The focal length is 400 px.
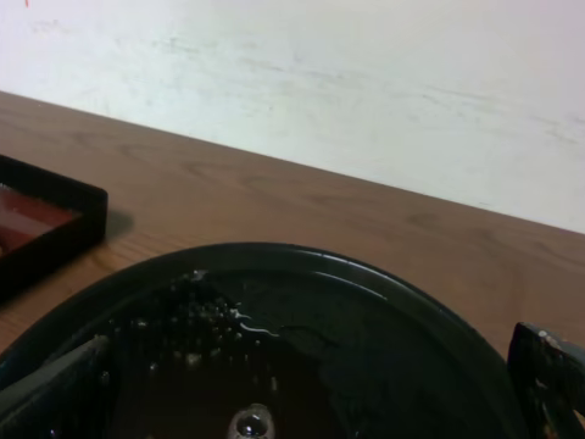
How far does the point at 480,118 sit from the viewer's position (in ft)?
1.794

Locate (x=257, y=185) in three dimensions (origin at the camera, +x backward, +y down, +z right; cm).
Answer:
(-55.4, -4.7, -4.8)

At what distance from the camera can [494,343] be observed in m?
0.349

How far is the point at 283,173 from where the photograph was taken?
60.3 centimetres

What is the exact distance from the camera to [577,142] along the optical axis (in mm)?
528

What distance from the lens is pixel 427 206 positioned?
0.574 m

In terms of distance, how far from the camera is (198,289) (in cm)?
34.7

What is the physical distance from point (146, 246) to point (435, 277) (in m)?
0.305

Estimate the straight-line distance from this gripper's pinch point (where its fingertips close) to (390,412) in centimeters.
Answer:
21.0

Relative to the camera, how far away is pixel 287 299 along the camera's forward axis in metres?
0.353

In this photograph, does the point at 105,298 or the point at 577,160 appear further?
the point at 577,160

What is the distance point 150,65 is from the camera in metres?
0.639

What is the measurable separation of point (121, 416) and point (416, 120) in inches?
19.83

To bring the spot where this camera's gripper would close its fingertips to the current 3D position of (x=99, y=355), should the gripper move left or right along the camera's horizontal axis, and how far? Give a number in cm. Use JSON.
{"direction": "left", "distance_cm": 4.5}

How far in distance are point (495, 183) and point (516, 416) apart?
0.393m

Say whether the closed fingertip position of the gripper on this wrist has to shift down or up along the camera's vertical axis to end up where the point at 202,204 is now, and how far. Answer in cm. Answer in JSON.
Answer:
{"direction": "up", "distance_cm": 5.3}

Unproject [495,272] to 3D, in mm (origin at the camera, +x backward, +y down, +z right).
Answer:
(-451, 62, 236)

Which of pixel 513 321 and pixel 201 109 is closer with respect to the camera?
pixel 513 321

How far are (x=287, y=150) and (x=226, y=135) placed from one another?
4.19 inches

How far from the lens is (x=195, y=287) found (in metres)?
0.348

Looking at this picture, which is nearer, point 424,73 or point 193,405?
point 193,405

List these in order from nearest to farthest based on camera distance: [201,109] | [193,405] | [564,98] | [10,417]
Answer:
[10,417] → [193,405] → [564,98] → [201,109]

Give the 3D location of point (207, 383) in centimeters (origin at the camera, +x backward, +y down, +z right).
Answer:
(-27.1, 11.2, -5.8)

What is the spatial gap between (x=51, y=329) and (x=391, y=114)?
1.590 ft

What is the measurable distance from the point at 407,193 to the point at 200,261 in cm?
36.4

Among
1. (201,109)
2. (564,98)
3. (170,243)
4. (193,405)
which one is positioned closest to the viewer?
(193,405)

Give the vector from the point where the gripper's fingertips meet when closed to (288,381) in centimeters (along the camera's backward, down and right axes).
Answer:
(-18.6, 8.0, -0.5)
